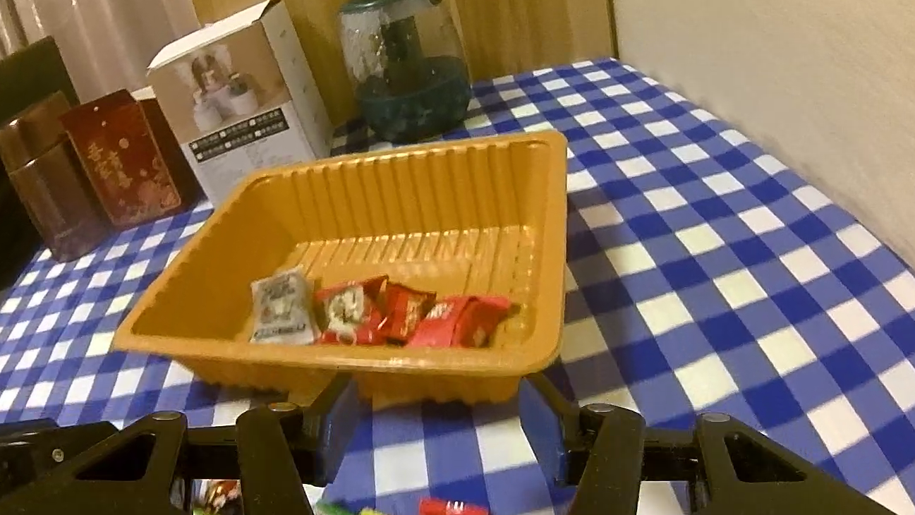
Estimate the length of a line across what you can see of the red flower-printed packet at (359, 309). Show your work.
True size ≈ 3.8 cm
Edges: (322, 309), (380, 309)
Size in pixels = 380 − 322 = 58 px
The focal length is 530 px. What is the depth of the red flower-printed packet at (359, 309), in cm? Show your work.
Distance from the camera = focal length × true size ÷ size in pixels = 530 × 3.8 ÷ 58 = 34.7 cm
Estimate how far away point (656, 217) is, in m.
0.369
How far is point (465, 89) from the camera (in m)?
0.552
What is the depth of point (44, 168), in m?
0.495
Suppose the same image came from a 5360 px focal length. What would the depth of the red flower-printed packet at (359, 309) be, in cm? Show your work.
Distance from the camera = focal length × true size ÷ size in pixels = 5360 × 3.8 ÷ 58 = 351.2 cm
